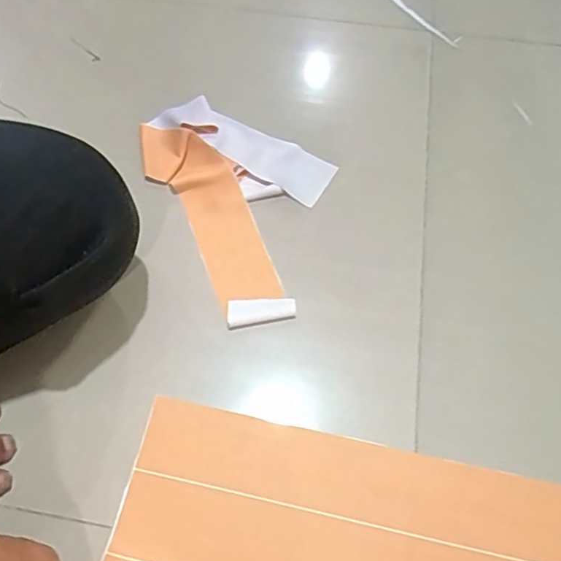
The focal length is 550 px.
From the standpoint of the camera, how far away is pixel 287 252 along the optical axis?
0.546 m

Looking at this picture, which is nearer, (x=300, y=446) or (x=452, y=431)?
(x=300, y=446)

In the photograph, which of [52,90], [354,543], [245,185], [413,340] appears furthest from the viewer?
[52,90]

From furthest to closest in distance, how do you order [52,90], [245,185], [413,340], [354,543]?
1. [52,90]
2. [245,185]
3. [413,340]
4. [354,543]

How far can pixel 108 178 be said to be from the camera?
1.413 ft

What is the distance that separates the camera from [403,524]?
0.413m

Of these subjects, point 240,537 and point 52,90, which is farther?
point 52,90

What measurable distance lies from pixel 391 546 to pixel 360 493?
41mm

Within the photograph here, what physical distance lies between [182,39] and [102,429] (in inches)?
19.76

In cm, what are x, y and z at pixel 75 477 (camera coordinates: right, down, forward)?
(-16.0, 15.3, 42.6)

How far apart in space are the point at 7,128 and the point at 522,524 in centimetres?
48.0

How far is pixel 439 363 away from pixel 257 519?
22.7cm

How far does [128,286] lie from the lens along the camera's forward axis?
0.503 metres

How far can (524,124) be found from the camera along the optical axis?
580 millimetres

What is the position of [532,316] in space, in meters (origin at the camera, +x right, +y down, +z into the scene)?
(0.231, 0.033, 0.512)

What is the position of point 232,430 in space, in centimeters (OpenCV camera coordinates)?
(-3.9, 12.0, 44.4)

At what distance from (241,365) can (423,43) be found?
44.3 cm

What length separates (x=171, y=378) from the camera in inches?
19.26

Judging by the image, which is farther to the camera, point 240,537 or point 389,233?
point 389,233

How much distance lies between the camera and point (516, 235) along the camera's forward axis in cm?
53.1

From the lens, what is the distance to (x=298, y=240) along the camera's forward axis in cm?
54.9

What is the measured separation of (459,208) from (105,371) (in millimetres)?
368

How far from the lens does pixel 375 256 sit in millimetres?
531
